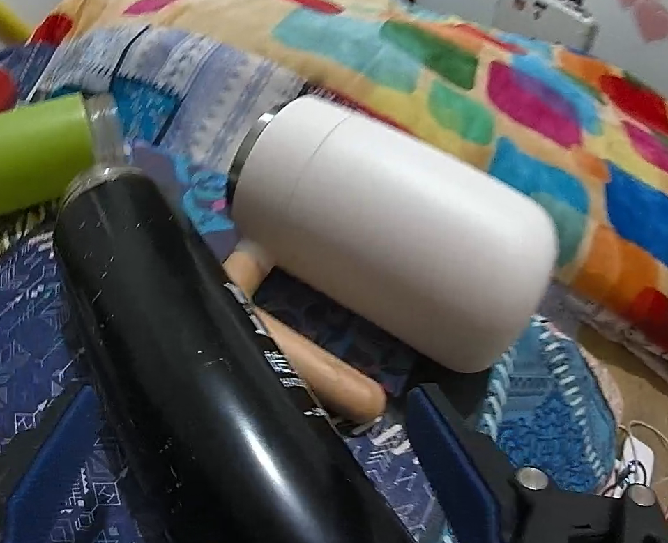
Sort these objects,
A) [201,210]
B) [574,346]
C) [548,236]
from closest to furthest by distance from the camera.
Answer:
[548,236] → [201,210] → [574,346]

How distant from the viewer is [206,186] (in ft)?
0.860

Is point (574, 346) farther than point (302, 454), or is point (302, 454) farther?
point (574, 346)

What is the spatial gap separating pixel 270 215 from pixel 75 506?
0.143 meters

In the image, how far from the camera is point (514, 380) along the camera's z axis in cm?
23.8

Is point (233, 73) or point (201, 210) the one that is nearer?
point (201, 210)

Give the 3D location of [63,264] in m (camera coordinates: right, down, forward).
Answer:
(-0.105, -0.003, 0.145)

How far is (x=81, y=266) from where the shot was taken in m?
0.135

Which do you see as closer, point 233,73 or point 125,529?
point 125,529

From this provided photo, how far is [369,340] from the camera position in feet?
0.674

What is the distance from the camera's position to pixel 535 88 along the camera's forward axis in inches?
22.43

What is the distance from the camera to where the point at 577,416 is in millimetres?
254

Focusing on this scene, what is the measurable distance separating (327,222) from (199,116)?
336mm

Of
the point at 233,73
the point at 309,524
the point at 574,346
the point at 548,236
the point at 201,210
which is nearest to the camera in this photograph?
the point at 309,524

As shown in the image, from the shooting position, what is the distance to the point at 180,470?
10.0cm

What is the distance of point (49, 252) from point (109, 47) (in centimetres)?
40.2

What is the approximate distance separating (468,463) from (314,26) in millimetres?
526

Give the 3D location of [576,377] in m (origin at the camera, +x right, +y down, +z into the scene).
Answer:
(0.174, 0.071, 0.263)

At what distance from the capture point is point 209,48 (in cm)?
43.0

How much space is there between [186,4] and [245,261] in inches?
19.17

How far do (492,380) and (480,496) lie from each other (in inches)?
5.49

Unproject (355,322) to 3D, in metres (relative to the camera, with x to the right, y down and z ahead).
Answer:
(0.011, 0.025, 0.211)

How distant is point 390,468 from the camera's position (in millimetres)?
166
